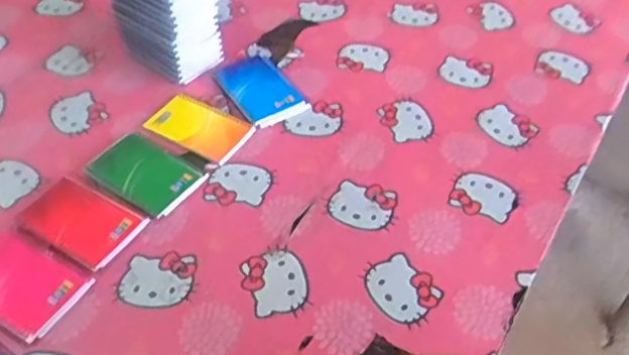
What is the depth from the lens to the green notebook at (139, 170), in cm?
78.2
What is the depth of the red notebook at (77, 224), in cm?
73.0
